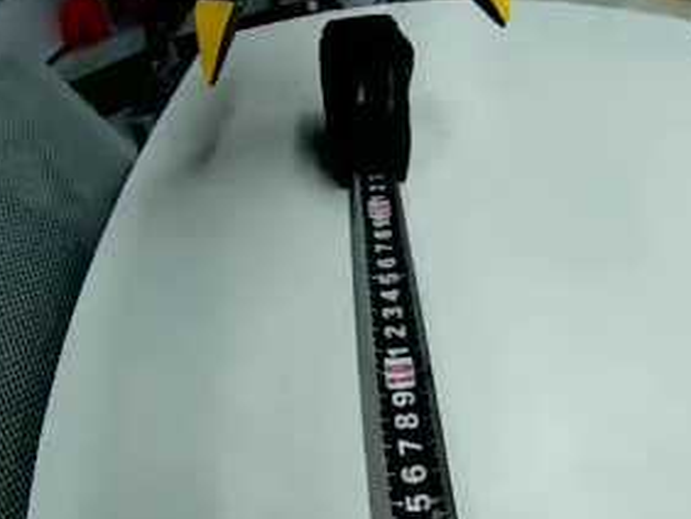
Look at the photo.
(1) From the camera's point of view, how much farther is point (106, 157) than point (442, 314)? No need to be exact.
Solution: 6 in.
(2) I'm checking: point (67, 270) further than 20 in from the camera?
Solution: No.
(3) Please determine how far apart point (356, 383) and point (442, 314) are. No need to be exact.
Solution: 2 in.
